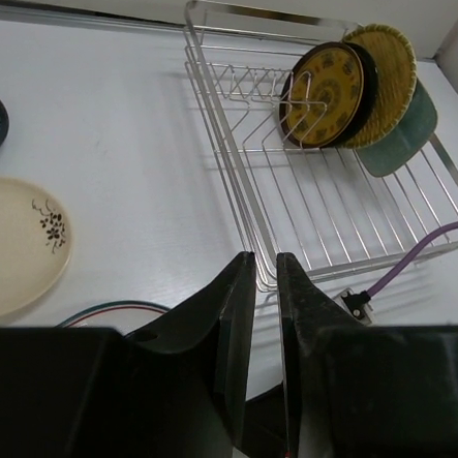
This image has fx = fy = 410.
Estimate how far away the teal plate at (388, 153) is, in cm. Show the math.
Actual size ≈ 12.7 cm
Opposite edges: (369, 172), (431, 100)
Apparent size = √((431 − 369)² + (172 − 100)²) = 95 px
Distance from the camera = focal length × actual size ÷ apparent size = 410 × 12.7 ÷ 95 = 54.8 cm
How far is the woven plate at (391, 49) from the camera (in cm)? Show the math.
Actual size ≈ 16.2 cm
Opposite edges: (379, 139), (380, 25)
Apparent size = √((380 − 379)² + (139 − 25)²) = 114 px
Distance from the camera = focal length × actual size ÷ apparent size = 410 × 16.2 ÷ 114 = 58.3 cm
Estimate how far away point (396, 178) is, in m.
0.652
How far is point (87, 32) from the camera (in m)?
0.581
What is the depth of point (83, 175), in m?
0.458
